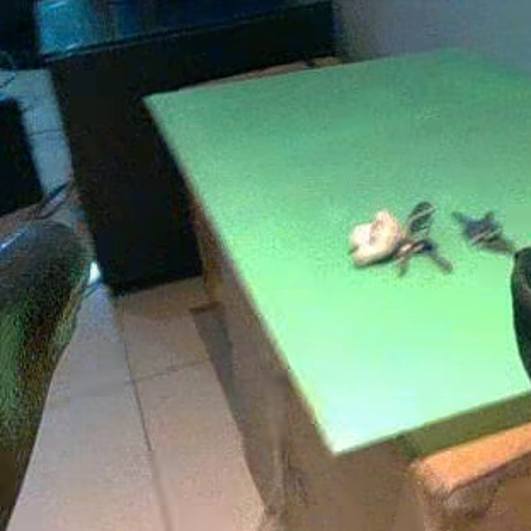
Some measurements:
In this image, is the pale fob narrower than 3 cm? True or false? Answer: False
